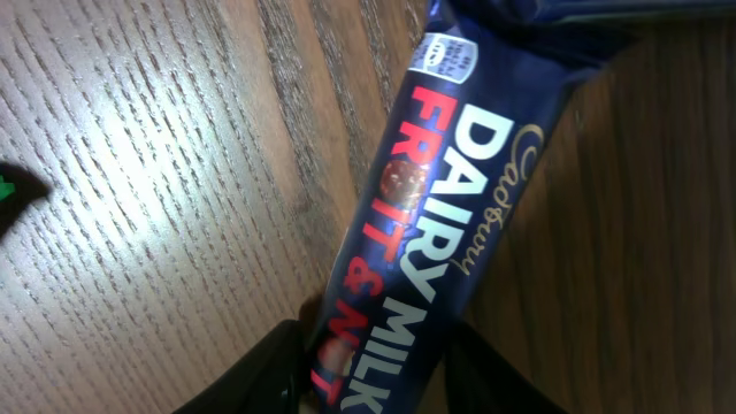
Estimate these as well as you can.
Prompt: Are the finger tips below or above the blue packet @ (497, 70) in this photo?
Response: In the photo, the finger tips are below the blue packet @ (497, 70).

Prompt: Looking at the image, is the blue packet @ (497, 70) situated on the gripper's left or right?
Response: To line up with the blue packet @ (497, 70), the gripper must shift right.

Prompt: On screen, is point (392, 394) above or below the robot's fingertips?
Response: Point (392, 394) appears below the robot's fingertips in the shot.

